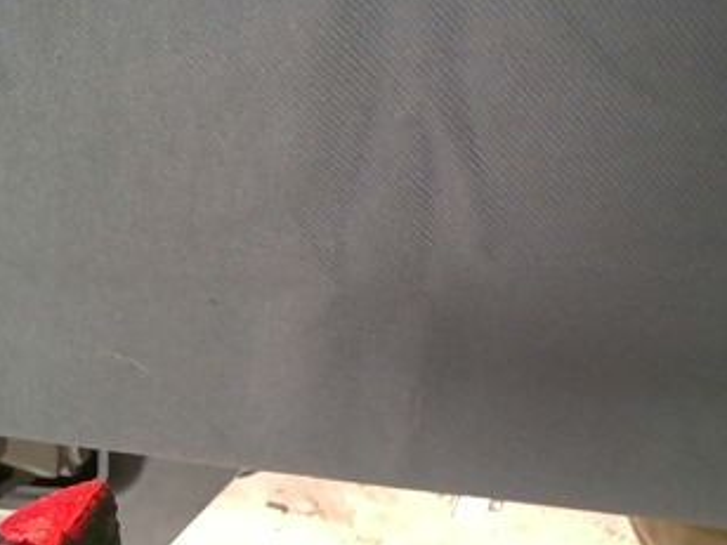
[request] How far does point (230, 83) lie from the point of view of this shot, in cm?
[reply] 17.1 centimeters.
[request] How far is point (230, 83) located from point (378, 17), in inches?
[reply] 1.2 inches.
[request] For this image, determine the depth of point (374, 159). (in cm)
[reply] 17.6 centimeters.
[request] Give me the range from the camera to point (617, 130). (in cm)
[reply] 17.0 centimeters.
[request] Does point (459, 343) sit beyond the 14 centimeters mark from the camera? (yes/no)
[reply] Yes.
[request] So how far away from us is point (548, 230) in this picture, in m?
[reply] 0.181 meters.
